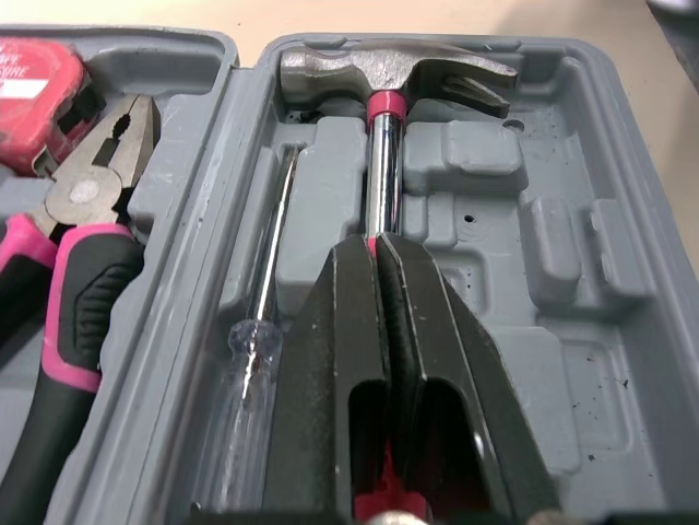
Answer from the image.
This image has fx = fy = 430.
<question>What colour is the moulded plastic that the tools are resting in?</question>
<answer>The moulded plastic is grey.</answer>
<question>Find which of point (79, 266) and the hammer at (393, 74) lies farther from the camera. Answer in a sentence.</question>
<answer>I think the hammer at (393, 74).</answer>
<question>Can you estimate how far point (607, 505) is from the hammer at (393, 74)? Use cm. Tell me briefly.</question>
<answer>Close to 12.6 cm.</answer>
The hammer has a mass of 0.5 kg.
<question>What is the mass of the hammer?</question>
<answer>The hammer has a mass of 0.5 kg.</answer>
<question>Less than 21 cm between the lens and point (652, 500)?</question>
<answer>yes</answer>
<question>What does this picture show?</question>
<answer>A dark gripper reaches over an open grey tool case holding a claw hammer, pliers, a clear-handled tool and a red tape measure.</answer>
